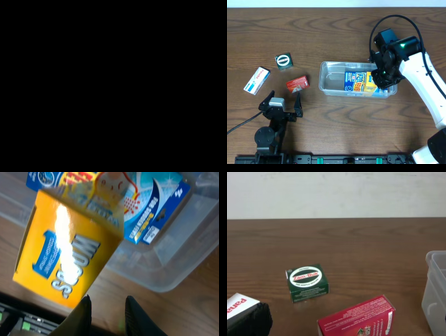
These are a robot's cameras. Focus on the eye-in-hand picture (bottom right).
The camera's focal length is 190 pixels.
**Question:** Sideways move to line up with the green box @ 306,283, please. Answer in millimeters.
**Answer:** I'd say 81 millimeters left.

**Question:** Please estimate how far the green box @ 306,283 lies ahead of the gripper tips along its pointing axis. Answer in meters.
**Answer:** Looks like 0.182 meters.

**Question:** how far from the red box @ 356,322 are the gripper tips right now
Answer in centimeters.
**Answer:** Close to 11.5 centimeters.

